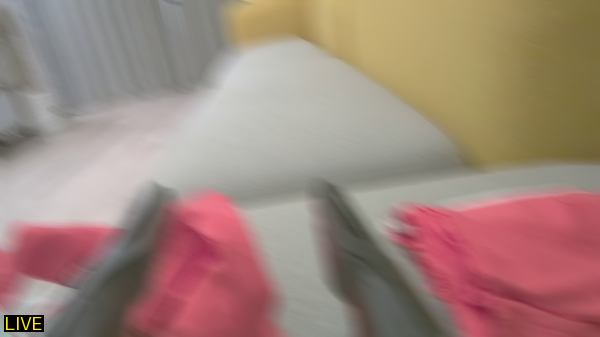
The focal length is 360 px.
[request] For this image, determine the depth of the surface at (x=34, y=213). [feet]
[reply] about 4.5 ft
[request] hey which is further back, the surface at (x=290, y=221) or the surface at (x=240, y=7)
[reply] the surface at (x=240, y=7)
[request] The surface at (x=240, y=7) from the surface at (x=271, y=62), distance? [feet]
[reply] about 4.3 ft
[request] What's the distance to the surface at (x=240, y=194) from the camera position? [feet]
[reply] about 1.8 ft
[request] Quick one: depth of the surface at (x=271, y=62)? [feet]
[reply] about 5.1 ft
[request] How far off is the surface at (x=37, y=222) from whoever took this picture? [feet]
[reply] about 4.2 ft
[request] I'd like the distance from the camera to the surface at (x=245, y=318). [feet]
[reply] about 0.6 ft
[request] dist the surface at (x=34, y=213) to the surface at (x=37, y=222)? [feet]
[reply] about 0.4 ft
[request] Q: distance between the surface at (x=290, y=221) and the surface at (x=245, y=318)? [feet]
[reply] about 0.7 ft
